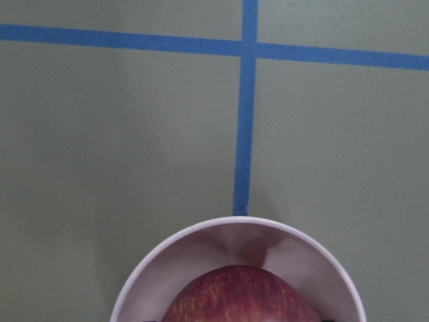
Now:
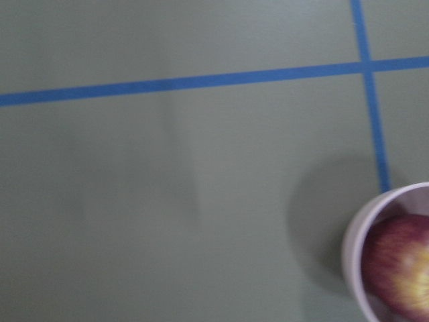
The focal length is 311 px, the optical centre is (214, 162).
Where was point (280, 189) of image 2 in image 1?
[83, 194]
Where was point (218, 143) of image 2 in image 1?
[8, 117]
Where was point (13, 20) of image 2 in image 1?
out of view
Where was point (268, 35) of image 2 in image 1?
out of view
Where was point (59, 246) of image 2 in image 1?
out of view
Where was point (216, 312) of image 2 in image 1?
out of view
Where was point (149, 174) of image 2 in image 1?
out of view
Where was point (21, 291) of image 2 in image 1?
out of view
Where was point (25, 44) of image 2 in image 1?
out of view
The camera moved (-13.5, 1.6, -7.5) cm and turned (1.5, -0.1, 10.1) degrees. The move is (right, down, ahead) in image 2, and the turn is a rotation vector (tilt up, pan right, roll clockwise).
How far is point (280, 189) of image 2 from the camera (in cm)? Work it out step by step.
Same point in image 1: (83, 194)
Lens distortion: small
Corrected for the turn = (83, 194) rotated by (-1.5, 0.1, -10.1) degrees = (91, 225)
Shift in x = 91 - 280 = -189 px
Pixels from centre = 91 - 214 = -123 px
Depth = (focal length * move right - pixels from centre * move ahead) / shift = (311 * (-13.5) - (-123) * (-7.5)) / (-189) = (-4198.5 - 922.5) / (-189) = -5121 / (-189) = 27.1 cm
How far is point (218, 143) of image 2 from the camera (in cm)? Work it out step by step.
Same point in image 1: (8, 117)
Lens distortion: small
Corrected for the turn = (8, 117) rotated by (-1.5, 0.1, -10.1) degrees = (5, 162)
Shift in x = 5 - 218 = -213 px
Pixels from centre = 5 - 214 = -209 px
Depth = (focal length * move right - pixels from centre * move ahead) / shift = (311 * (-13.5) - (-209) * (-7.5)) / (-213) = (-4198.5 - 1567.5) / (-213) = -5766 / (-213) = 27.1 cm
